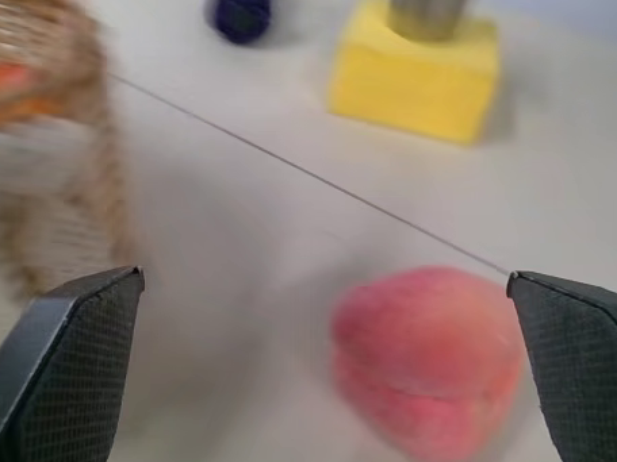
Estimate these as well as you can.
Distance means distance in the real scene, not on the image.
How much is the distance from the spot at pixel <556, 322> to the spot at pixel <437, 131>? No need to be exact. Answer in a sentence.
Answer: The Euclidean distance from the spot at pixel <556, 322> to the spot at pixel <437, 131> measures 28 centimetres.
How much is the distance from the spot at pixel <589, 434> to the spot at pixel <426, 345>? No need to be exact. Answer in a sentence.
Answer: The Euclidean distance from the spot at pixel <589, 434> to the spot at pixel <426, 345> measures 10 centimetres.
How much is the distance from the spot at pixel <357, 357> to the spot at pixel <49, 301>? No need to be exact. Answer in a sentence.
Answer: The Euclidean distance from the spot at pixel <357, 357> to the spot at pixel <49, 301> measures 12 centimetres.
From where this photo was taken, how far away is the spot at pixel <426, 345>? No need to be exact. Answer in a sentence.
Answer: Relative to the camera, the spot at pixel <426, 345> sits at a depth of 17 centimetres.
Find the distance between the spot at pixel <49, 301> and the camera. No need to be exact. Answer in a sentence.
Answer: In this image, the depth of the spot at pixel <49, 301> is roughly 7 centimetres.
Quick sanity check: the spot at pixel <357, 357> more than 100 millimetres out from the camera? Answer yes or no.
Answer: yes
